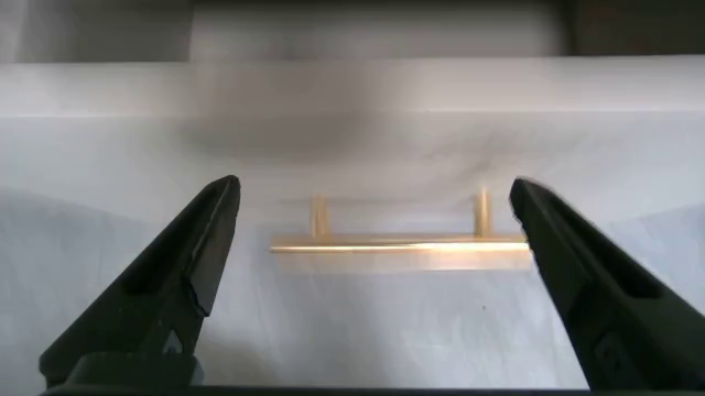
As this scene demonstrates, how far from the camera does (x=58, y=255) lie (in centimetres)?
62.0

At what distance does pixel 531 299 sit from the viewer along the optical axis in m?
0.580

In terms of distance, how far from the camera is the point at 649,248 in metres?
0.558

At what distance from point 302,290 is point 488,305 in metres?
0.303

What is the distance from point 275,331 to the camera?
58.2 centimetres

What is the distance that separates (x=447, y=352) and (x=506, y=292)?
137 millimetres

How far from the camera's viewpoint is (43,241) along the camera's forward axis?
0.626 meters

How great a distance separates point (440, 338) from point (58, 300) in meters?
0.646

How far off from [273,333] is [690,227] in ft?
2.234

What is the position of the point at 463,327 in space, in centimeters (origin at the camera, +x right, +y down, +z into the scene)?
(18.3, 21.1, 58.1)

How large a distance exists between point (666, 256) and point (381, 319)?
45.7 centimetres

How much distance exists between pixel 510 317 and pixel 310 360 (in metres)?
0.332

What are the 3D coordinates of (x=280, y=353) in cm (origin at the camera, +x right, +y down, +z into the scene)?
(-11.4, 25.4, 58.1)

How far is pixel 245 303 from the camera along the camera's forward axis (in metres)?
0.587

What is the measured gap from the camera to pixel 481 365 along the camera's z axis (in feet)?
1.902

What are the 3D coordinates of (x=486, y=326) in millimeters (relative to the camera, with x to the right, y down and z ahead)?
(220, 209, 580)

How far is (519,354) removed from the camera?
576mm

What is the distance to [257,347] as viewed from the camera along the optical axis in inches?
22.83
